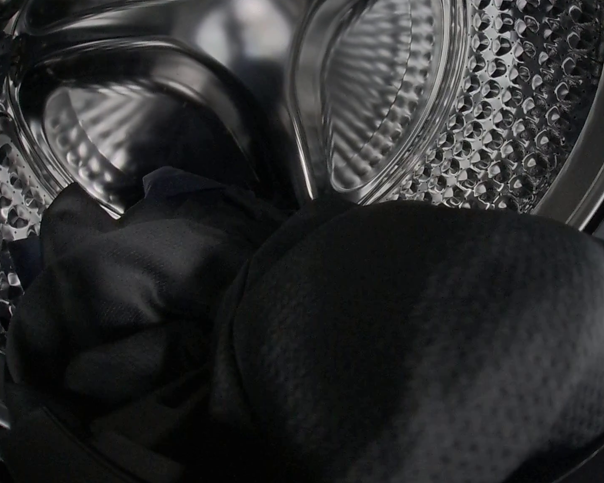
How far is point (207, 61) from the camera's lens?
134 mm

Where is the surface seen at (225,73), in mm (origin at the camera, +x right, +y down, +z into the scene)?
(-67, -134, 146)

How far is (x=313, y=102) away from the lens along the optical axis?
17.9 cm

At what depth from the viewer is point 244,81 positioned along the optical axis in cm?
15.4

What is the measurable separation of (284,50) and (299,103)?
0.05m

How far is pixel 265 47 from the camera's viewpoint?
13.2 cm

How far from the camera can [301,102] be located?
17.5cm

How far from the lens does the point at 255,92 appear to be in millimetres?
163

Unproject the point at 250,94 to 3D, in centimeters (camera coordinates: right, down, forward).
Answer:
(-4.8, -12.4, 16.5)

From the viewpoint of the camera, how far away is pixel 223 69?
143 millimetres

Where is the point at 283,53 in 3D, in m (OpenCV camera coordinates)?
(-0.020, -0.145, 0.137)

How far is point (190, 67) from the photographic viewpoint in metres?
0.13

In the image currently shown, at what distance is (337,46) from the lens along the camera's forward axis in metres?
0.14
